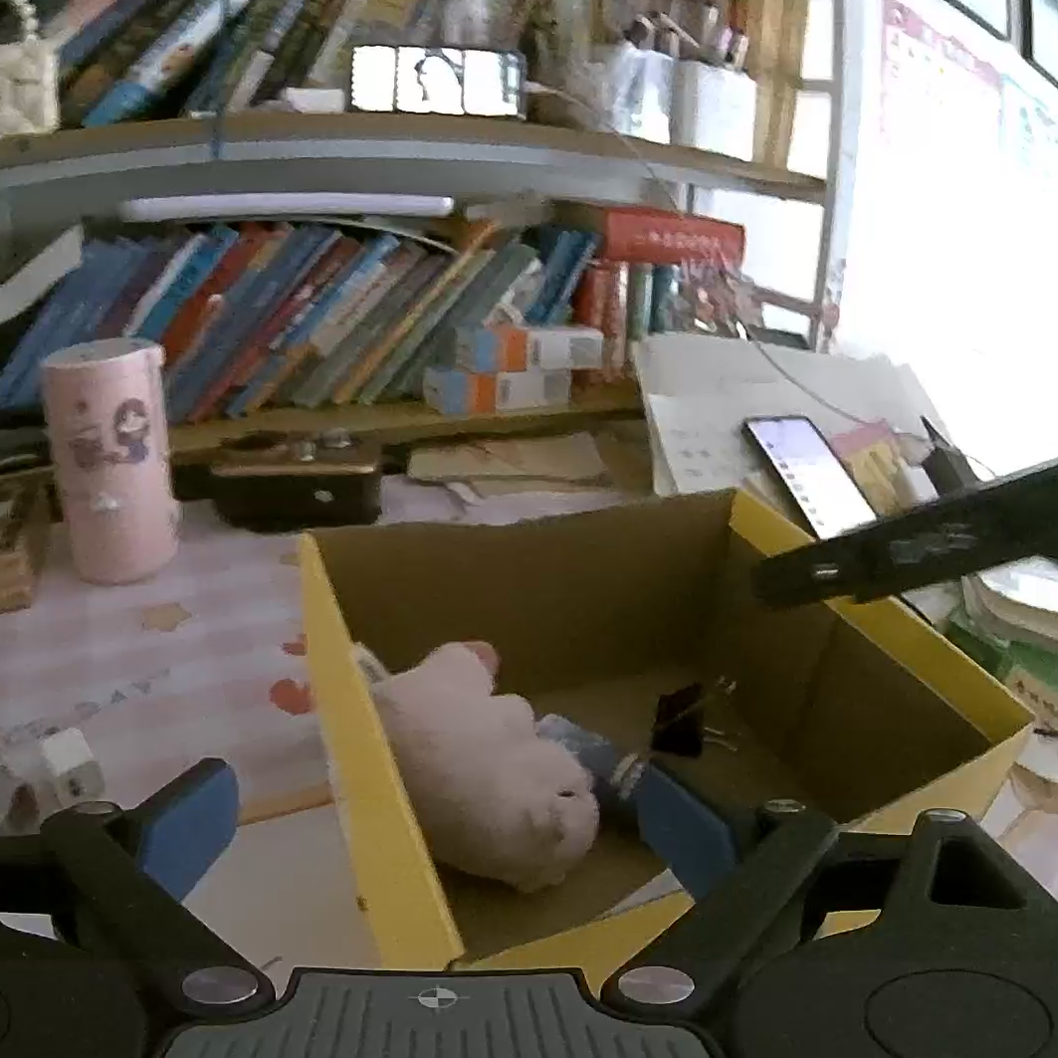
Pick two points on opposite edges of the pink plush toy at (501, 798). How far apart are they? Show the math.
Actual size ≈ 10.6 cm
Endpoints: (424, 659), (550, 885)
Size in pixels = √((550 - 424)² + (885 - 659)²) = 259 px
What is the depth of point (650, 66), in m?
0.56
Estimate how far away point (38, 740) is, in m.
0.35
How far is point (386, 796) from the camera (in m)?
0.20
